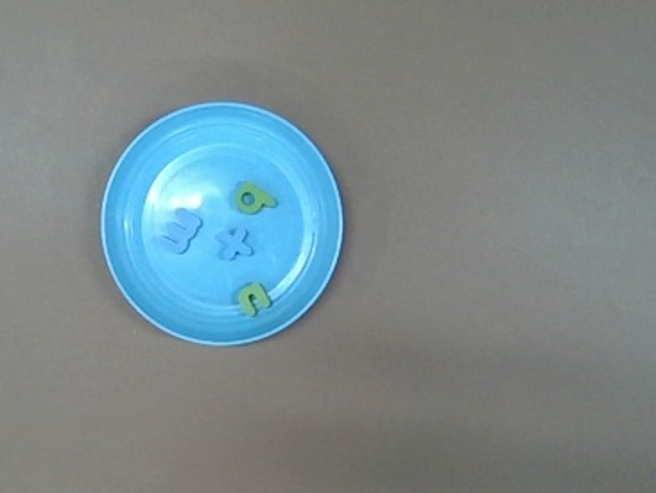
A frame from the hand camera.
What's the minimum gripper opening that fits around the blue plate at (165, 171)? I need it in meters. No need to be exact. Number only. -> 0.20
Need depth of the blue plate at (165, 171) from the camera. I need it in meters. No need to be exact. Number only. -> 0.58
